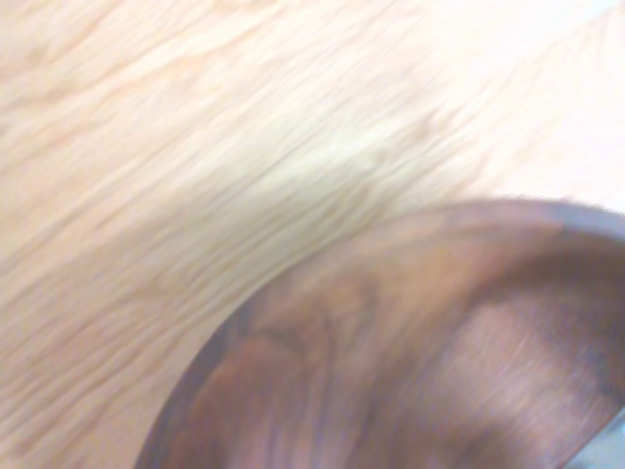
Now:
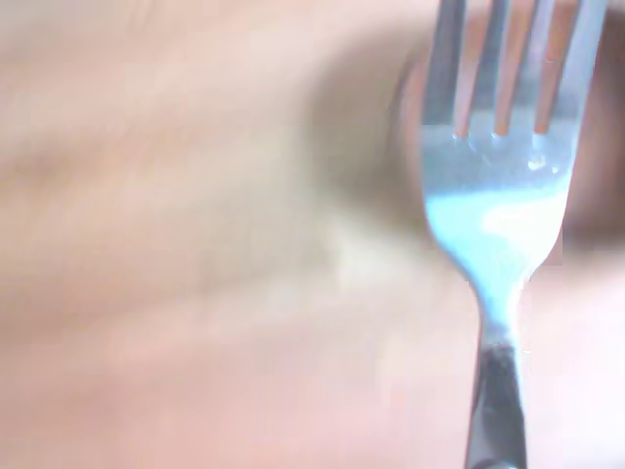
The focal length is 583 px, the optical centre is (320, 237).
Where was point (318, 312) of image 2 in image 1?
out of view
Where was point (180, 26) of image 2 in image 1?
out of view
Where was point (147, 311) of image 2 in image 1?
out of view
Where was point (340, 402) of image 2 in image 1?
out of view
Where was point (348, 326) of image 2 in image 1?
out of view
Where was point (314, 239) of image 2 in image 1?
out of view
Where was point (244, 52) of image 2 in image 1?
out of view
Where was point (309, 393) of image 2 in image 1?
out of view
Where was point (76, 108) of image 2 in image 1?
out of view
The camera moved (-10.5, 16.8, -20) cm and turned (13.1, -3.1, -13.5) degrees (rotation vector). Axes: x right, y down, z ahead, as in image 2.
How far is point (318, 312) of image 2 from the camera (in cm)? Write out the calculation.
Same point in image 1: out of view, so can't triangulate
Depth ≈ 33.9 cm
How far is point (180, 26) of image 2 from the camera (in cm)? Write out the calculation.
Same point in image 1: out of view, so can't triangulate
Depth ≈ 40.6 cm
